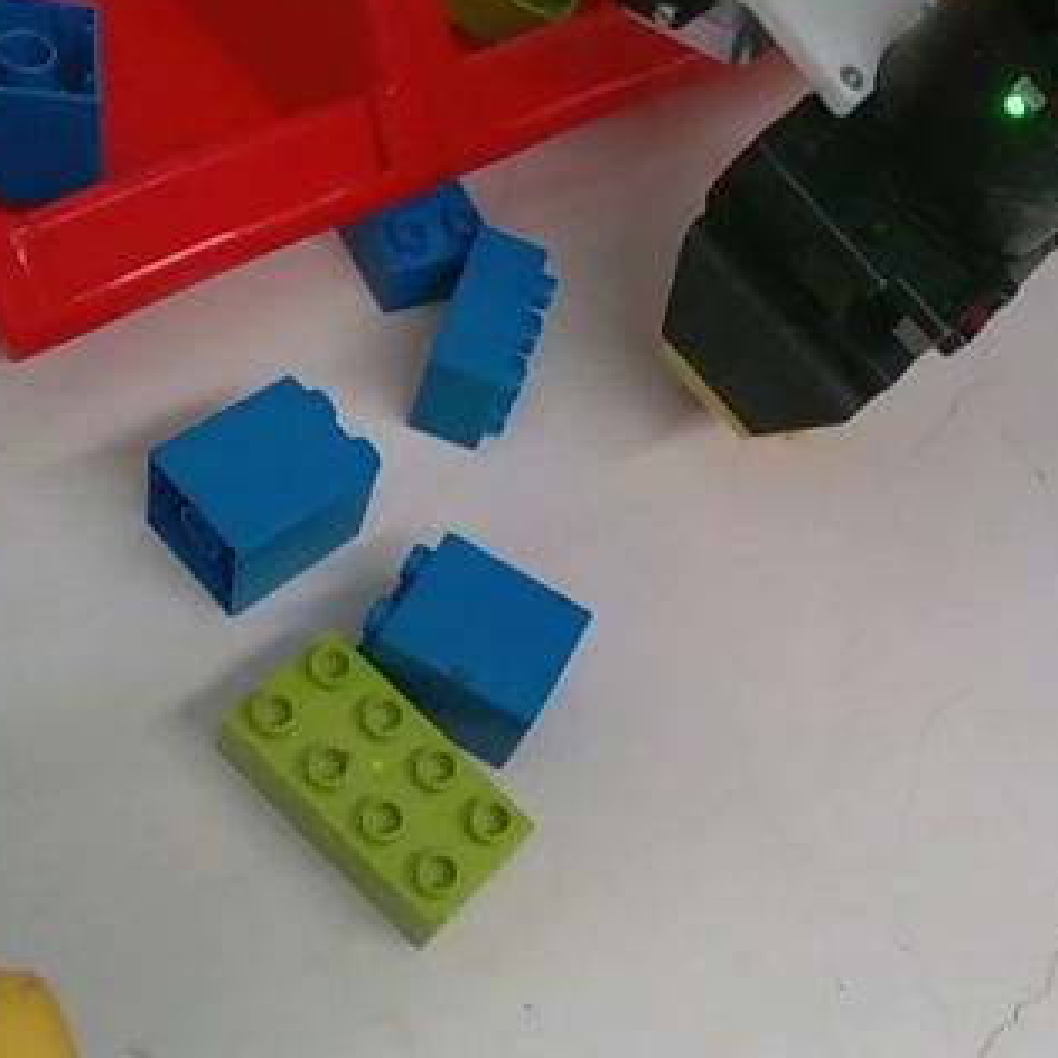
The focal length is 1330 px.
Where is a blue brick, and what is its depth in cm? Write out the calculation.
Location: (260, 492)
Opposite edges: (172, 547), (345, 432)
Size in the image = √((345 - 172)² + (547 - 432)²) = 208 px
Real size ≈ 4.9 cm
Distance from the camera = focal length · real size / size in the image = 1330 · 4.9 / 208 = 31.3 cm
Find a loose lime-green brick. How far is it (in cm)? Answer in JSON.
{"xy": [377, 787], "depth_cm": 27.7}
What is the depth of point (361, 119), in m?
0.331
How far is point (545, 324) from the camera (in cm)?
37.6
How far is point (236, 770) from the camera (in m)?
0.287
